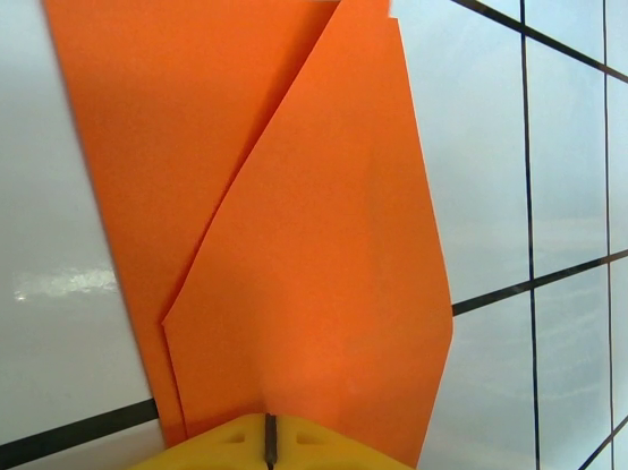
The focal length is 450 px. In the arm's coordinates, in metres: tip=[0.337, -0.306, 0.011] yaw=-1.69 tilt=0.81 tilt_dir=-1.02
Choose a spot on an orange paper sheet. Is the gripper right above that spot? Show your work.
Orange paper sheet: pixel (310, 312)
Spot straight below the gripper: (259, 432)
Offset right in the image ≈ 0.014 m
Offset up in the image ≈ 0.025 m
Image right, in the arm's axes = (cos(yaw), sin(yaw)) = (cos(-1.69), sin(-1.69)) = (-0.119, -0.993)
Image up, in the arm's axes = (-sin(yaw), cos(yaw)) = (0.993, -0.119)
Move = offset right × image right + offset up × image up = 0.014 × (-0.119, -0.993) + 0.025 × (0.993, -0.119) = (0.023, -0.017) m
New position = tip + move = (0.337, -0.306) + (0.023, -0.017) = (0.360, -0.323) m
Length of the move = √(0.023² + (-0.017)²) = 0.029 m
Lined up (within 0.02 m)? 0.029 ≥ 0.02, so no
